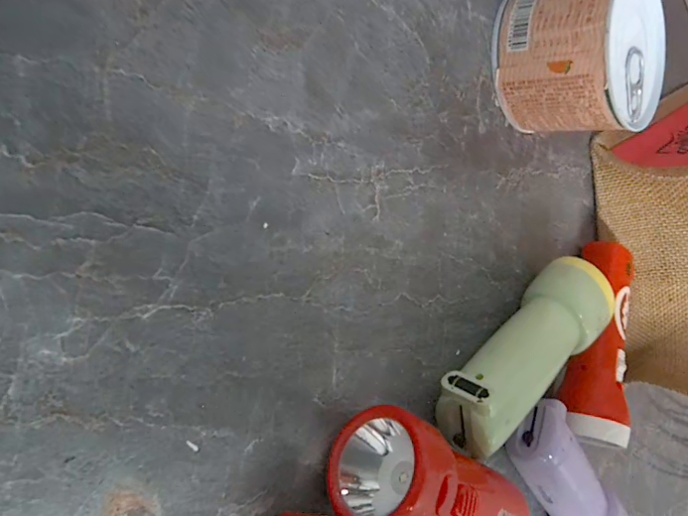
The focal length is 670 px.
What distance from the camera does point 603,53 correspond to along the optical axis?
0.289 meters

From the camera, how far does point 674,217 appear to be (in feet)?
1.357

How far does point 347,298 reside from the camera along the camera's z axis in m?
0.270

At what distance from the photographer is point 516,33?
12.51 inches

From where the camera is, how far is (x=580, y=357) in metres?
0.392

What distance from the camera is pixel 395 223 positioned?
287 mm

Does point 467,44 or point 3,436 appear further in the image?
point 467,44

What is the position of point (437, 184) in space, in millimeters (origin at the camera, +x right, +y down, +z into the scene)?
(45, -32, 306)

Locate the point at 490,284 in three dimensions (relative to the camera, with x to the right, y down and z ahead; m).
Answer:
(0.079, 0.013, 0.348)

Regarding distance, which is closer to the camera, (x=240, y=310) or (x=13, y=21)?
(x=13, y=21)

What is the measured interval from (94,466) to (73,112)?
0.307 ft

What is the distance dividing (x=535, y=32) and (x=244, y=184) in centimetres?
17.0

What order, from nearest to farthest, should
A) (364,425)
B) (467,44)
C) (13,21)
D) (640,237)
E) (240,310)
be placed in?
(13,21) < (240,310) < (364,425) < (467,44) < (640,237)

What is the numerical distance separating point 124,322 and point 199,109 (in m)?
0.065

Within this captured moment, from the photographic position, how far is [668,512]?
0.606m

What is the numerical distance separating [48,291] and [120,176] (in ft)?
0.115

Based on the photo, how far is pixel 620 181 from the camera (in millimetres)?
419

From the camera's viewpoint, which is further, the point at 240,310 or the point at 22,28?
the point at 240,310

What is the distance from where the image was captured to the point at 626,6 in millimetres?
297

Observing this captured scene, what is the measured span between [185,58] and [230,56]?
17 millimetres

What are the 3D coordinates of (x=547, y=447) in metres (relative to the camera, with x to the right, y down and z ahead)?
(0.108, 0.093, 0.345)

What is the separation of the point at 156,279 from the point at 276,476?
8.7 cm

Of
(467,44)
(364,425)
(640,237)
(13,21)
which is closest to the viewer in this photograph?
(13,21)
